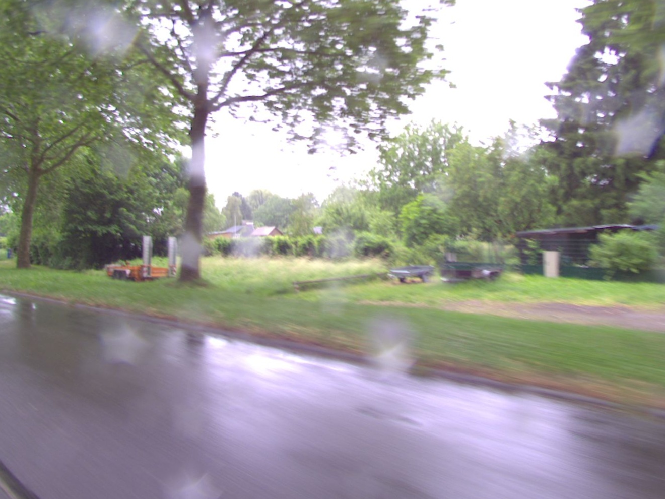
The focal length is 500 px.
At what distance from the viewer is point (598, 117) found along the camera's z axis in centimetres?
3122

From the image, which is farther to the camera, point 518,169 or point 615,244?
point 518,169

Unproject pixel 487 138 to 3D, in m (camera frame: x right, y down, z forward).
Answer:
(10.87, -7.54, 34.74)

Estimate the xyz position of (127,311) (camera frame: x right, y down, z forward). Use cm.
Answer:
(-426, 124, 1053)

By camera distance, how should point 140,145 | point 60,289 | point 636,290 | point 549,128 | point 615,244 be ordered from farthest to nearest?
point 549,128 > point 140,145 > point 615,244 > point 636,290 > point 60,289

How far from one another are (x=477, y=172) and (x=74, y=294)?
27.7 metres

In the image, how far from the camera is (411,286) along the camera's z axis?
22.6 meters

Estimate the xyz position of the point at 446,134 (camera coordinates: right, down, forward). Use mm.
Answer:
(14949, -14667, 65111)

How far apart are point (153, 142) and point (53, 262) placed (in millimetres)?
27493

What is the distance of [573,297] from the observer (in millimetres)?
17663

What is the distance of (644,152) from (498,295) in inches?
719

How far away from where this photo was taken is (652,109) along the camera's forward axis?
30348mm

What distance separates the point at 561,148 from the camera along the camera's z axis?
33067mm

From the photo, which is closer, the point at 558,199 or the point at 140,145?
the point at 140,145

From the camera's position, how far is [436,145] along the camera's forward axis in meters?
61.0

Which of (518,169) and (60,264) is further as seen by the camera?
(60,264)

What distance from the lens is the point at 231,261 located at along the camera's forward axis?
116 ft

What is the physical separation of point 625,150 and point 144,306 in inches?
1139

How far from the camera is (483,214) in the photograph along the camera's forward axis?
3766cm

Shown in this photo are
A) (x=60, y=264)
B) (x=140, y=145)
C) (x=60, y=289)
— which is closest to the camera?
(x=60, y=289)

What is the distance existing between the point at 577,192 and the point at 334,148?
77.8 feet

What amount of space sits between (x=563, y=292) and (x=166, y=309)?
14709 mm

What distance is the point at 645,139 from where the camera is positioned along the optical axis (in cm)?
2838
